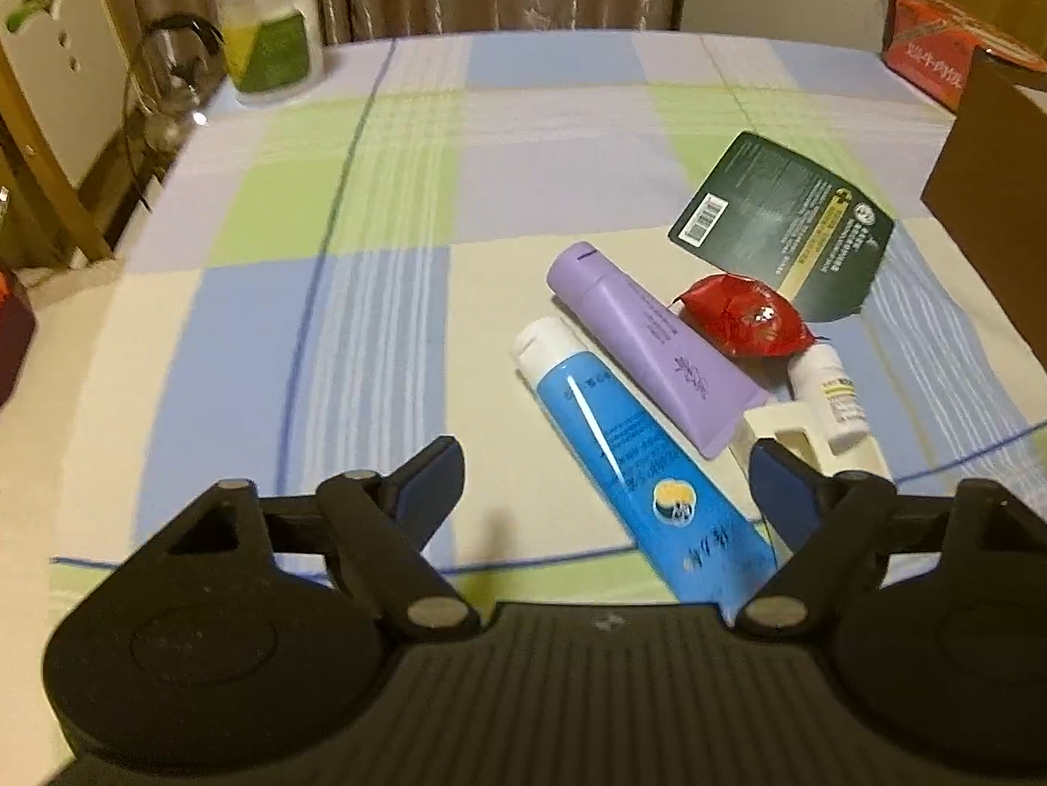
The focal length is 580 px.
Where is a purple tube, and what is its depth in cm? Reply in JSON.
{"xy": [650, 347], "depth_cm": 25.0}
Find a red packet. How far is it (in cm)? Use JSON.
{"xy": [742, 317], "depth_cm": 25.6}
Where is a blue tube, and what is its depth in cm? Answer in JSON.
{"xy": [619, 433], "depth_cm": 21.9}
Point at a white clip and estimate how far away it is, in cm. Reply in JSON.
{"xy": [805, 433], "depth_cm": 21.9}
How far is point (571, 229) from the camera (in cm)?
32.1
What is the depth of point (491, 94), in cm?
41.6
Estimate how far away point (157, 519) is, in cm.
17.9
